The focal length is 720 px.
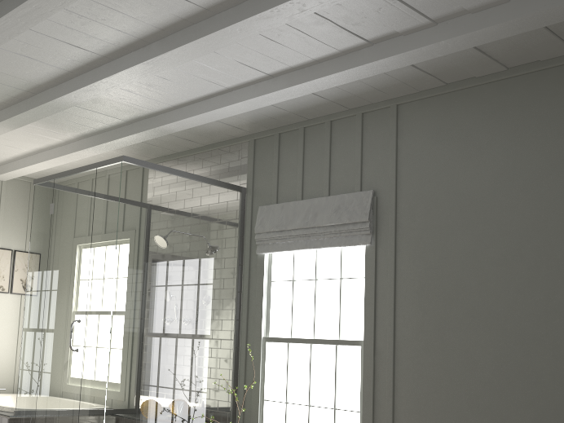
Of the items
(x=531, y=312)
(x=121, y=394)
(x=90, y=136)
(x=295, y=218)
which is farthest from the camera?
(x=90, y=136)

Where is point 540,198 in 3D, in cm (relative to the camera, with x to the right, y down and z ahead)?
(142, -7, 424)

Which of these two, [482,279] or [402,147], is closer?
[482,279]

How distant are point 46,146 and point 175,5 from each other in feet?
10.1

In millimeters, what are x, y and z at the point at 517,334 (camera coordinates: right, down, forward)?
(1292, 685, 4186)

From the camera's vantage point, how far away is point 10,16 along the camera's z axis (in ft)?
11.7

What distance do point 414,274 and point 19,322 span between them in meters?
4.43

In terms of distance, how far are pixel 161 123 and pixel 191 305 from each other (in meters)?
1.37

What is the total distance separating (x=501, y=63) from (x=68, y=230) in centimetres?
311

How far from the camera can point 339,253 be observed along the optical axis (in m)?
5.13

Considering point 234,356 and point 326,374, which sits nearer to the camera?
point 326,374

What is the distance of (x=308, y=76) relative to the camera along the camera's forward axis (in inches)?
175

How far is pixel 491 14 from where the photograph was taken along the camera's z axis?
12.2 feet

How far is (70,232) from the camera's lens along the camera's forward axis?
5.22 meters

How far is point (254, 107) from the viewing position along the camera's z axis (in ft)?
16.0

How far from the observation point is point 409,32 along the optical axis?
3985mm

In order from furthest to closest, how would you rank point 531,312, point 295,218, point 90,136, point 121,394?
point 90,136 → point 295,218 → point 121,394 → point 531,312

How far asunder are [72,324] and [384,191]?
2.33 meters

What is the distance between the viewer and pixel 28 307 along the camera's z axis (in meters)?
5.46

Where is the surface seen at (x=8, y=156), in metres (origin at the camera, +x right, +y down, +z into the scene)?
(-2.60, -0.54, 6.64)

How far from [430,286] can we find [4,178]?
4597 mm

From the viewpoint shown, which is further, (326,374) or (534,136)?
(326,374)

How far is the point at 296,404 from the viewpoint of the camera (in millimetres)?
5104
